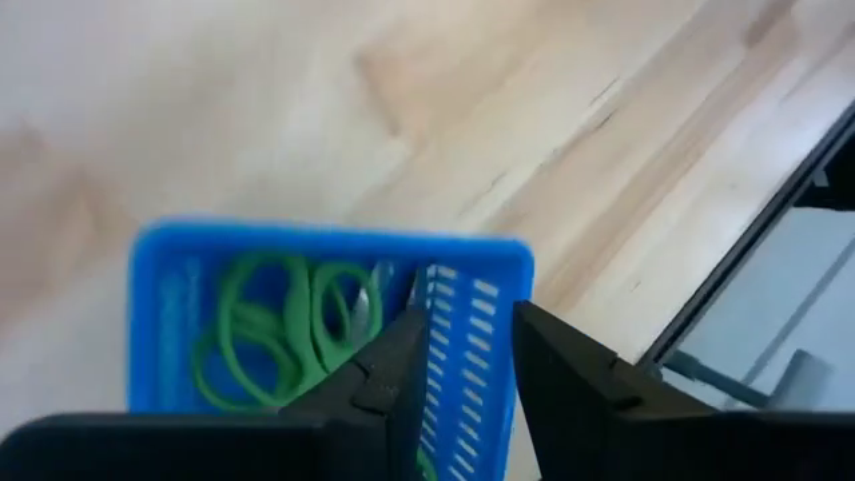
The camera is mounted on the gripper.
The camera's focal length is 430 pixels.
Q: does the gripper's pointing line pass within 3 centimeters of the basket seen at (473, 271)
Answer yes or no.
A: yes
